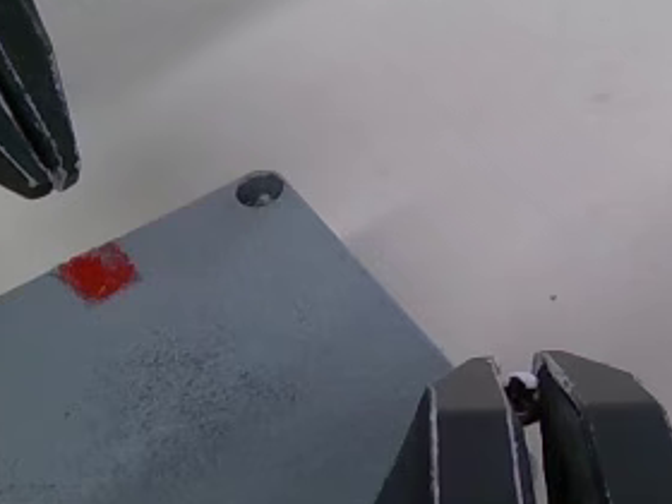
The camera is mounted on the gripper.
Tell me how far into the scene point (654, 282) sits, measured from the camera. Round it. 0.21 metres
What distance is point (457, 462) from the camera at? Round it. 0.07 metres
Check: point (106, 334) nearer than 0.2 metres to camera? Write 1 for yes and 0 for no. 1
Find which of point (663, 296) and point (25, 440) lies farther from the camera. point (663, 296)
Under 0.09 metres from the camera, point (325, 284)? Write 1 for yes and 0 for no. 0
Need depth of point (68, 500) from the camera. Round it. 0.12 metres
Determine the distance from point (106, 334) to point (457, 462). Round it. 0.08 metres
